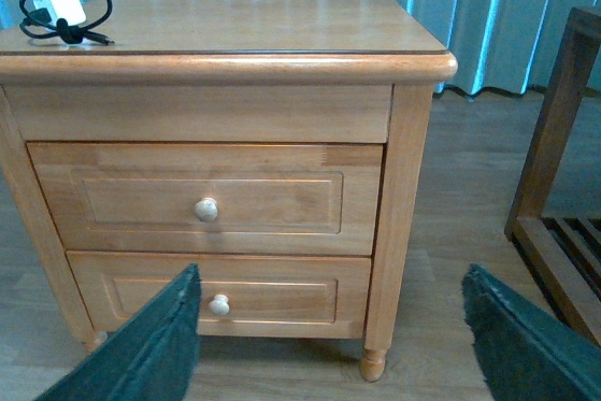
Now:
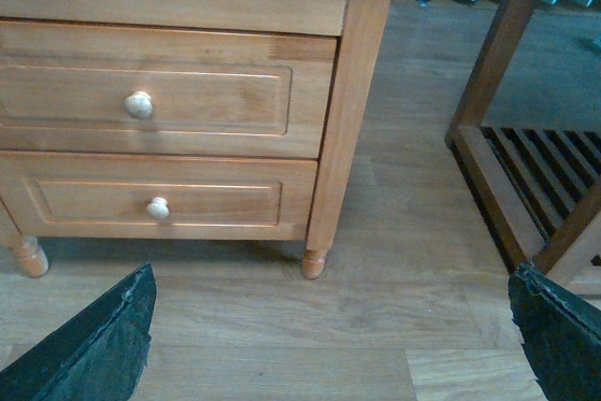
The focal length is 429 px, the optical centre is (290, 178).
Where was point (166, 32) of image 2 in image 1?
[231, 147]
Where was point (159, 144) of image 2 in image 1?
[223, 244]
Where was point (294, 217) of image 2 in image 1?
[350, 315]
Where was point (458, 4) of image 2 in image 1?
[506, 98]
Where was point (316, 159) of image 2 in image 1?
[370, 256]
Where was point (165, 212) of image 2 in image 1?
[225, 309]
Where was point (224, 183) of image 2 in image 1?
[282, 280]
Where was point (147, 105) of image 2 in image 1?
[213, 210]
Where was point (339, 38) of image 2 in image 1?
[385, 144]
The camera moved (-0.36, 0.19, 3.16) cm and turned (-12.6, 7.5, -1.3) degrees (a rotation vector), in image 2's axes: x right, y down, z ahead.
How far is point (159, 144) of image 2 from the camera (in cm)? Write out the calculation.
Match in image 1: (223, 244)
Lens distortion: small
Without the rotation = (223, 244) rotated by (12.6, -7.5, 1.3) degrees = (164, 147)
Disparity in x = 164 - 159 = 5 px, too small to triangulate
Depth by eye ≈ 45.9 cm
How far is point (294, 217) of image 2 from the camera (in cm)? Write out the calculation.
Match in image 1: (350, 315)
Lens distortion: small
Without the rotation = (350, 315) rotated by (12.6, -7.5, 1.3) degrees = (290, 216)
Disparity in x = 290 - 294 = -4 px, too small to triangulate
Depth by eye ≈ 55.7 cm
